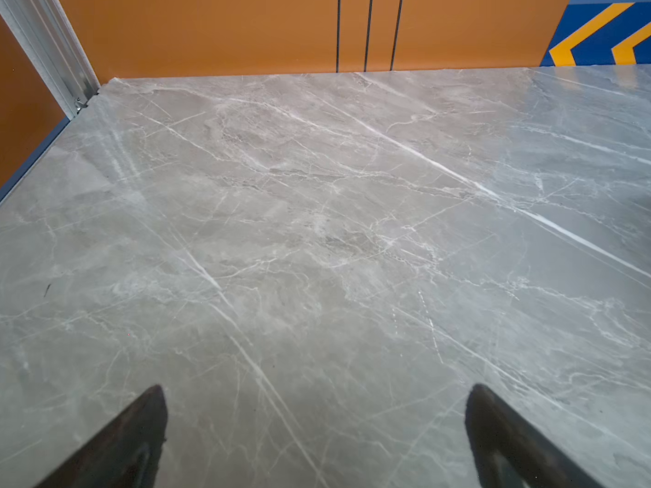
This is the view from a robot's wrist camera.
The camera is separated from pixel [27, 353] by 169 mm.
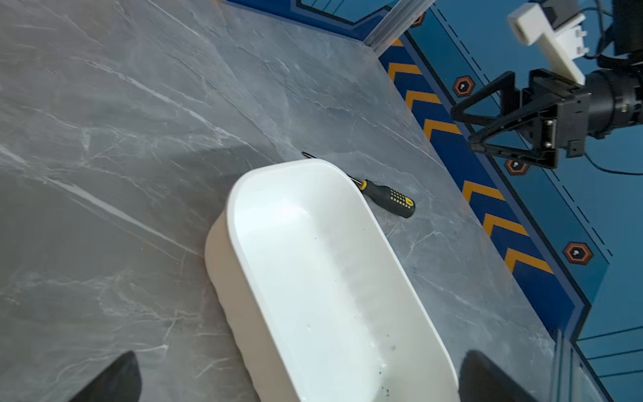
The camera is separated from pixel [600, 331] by 711 mm.
